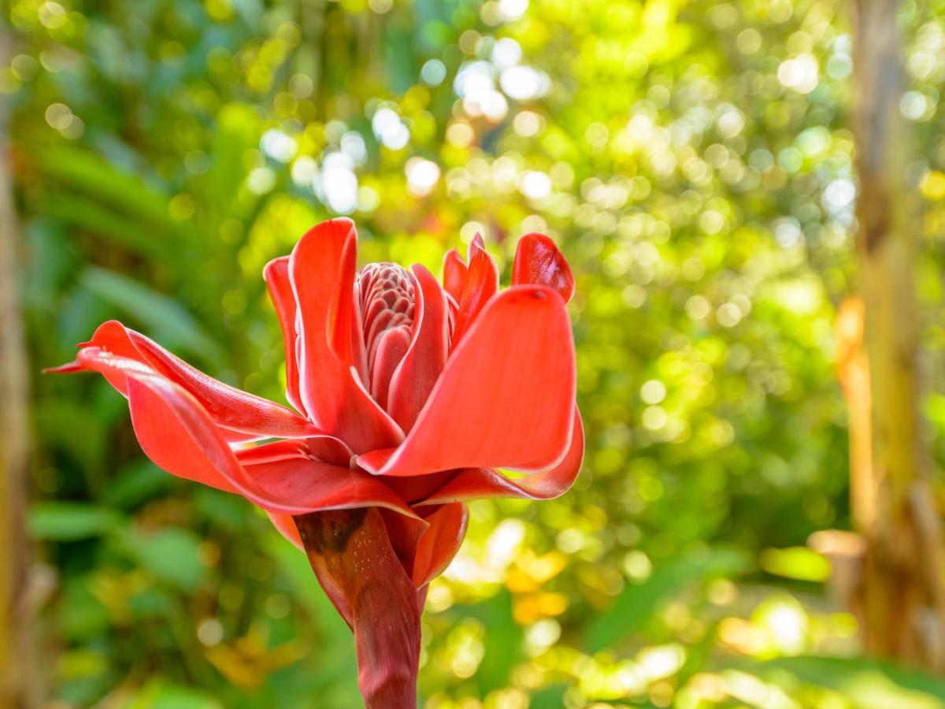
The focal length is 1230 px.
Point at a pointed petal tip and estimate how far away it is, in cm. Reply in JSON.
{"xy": [542, 265], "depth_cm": 38.3}
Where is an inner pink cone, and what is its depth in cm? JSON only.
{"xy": [383, 322], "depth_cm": 38.7}
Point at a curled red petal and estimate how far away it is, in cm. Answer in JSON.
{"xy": [214, 458], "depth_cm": 30.8}
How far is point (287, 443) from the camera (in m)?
0.369
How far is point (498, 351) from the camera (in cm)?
30.5
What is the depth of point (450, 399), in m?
0.304
